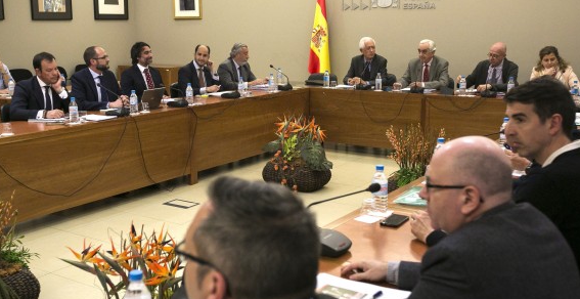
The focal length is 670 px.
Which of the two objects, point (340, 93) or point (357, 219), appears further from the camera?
point (340, 93)

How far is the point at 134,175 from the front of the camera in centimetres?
563

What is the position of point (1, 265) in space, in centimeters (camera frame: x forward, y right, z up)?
(339, -146, -59)

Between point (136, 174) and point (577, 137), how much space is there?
377 centimetres

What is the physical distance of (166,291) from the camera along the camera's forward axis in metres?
2.27

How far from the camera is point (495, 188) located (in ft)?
5.57

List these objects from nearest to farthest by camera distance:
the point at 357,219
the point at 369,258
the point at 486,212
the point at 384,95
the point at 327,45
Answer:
the point at 486,212, the point at 369,258, the point at 357,219, the point at 384,95, the point at 327,45

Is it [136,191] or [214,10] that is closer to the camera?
[136,191]

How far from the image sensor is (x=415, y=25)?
8722 millimetres

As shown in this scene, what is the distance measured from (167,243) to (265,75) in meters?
7.88

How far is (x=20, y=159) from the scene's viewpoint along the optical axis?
183 inches

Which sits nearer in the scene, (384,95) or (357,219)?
(357,219)

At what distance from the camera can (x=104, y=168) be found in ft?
17.5

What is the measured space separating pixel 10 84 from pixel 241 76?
104 inches

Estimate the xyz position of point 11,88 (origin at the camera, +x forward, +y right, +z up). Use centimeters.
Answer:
(759, -316, 69)

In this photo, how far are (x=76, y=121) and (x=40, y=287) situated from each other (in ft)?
5.86

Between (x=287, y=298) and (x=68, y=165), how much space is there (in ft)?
14.0

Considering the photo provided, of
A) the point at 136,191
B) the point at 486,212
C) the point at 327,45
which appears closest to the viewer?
the point at 486,212

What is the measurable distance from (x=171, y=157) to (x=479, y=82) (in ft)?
12.2

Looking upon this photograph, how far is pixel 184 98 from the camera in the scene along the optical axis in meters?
6.33

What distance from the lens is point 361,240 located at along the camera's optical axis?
253 cm

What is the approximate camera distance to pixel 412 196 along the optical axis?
318cm

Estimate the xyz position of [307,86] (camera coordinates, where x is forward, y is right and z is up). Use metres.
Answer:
(7.98, 0.21, 0.75)
